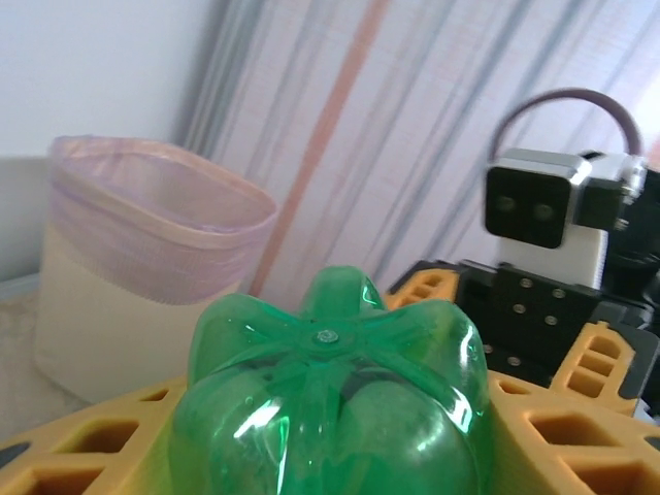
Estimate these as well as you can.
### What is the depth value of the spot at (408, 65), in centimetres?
72.6

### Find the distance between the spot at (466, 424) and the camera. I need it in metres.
0.066

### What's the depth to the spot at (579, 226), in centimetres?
19.1

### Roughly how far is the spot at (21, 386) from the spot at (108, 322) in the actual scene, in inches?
6.7

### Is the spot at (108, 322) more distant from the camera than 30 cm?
yes

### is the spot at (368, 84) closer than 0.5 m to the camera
no

